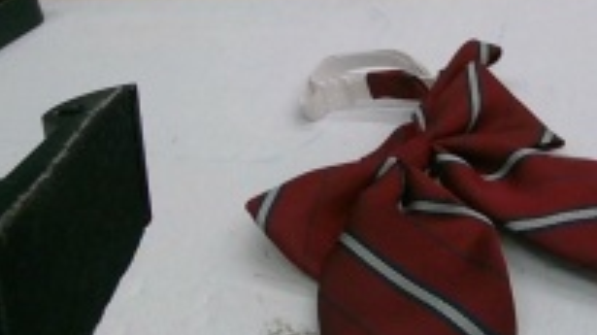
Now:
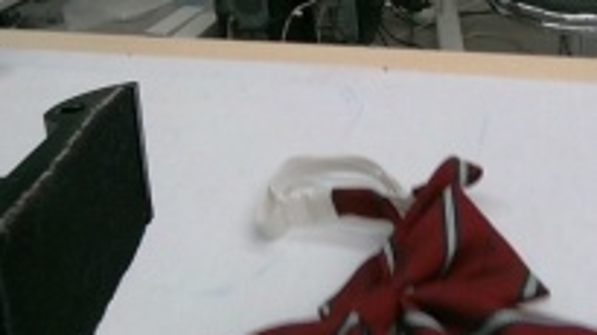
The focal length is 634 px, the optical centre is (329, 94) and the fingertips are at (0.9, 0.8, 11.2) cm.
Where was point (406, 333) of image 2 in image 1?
[438, 168]
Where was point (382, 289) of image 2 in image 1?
[417, 140]
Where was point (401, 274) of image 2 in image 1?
[432, 129]
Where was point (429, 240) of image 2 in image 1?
[455, 103]
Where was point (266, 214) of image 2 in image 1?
[308, 98]
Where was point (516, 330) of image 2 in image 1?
[533, 160]
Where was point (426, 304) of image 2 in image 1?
[455, 149]
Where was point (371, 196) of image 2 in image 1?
[401, 75]
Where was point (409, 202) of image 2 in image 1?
[436, 78]
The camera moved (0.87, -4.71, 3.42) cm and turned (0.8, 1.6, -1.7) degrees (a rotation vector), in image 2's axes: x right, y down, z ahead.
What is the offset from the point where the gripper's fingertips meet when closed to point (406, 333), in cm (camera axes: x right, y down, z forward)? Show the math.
Match in image 1: (438, 168)
Lens distortion: small
With the camera's turn undone = (438, 168) rotated by (-0.8, -1.6, 1.7) degrees = (418, 180)
Disparity in y = 180 - 333 = -153 px
Pixels from centre = 180 - 94 = 86 px
Depth = (focal length * move down - pixels from centre * move ahead) / disparity = (634 * (-4.71) - 86 * 3.42) / (-153) = (-2986.14 - 294.12) / (-153) = -3280.26 / (-153) = 21.4 cm
Right of the camera = (x - centre x) * depth / focal length = (406 - 329) * 21.4 / 634 = 2.6 cm
Down from the camera = (y - centre y) * depth / focal length = (333 - 94) * 21.4 / 634 = 8.1 cm
From the fingertips = (right, down, depth) - fingertips = (2.6, 8.1, 21.4) - (0.9, 0.8, 11.2) = (1.7, 7.3, 10.2) cm
Would the fingertips close on that exact spot? no
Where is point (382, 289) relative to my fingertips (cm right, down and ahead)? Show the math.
Match in image 1: (417, 140)
Lens distortion: small
With the camera's turn undone = (417, 140) rotated by (-0.8, -1.6, 1.7) degrees = (398, 151)
Disparity in y = 151 - 289 = -138 px
Pixels from centre = 151 - 94 = 57 px
Depth = (focal length * move down - pixels from centre * move ahead) / disparity = (634 * (-4.71) - 57 * 3.42) / (-138) = (-2986.14 - 194.94) / (-138) = -3181.08 / (-138) = 23.1 cm
Right of the camera = (x - centre x) * depth / focal length = (382 - 329) * 23.1 / 634 = 1.9 cm
Down from the camera = (y - centre y) * depth / focal length = (289 - 94) * 23.1 / 634 = 7.1 cm
From the fingertips = (right, down, depth) - fingertips = (1.9, 7.1, 23.1) - (0.9, 0.8, 11.2) = (1.0, 6.3, 11.9) cm
Would the fingertips close on that exact spot? no
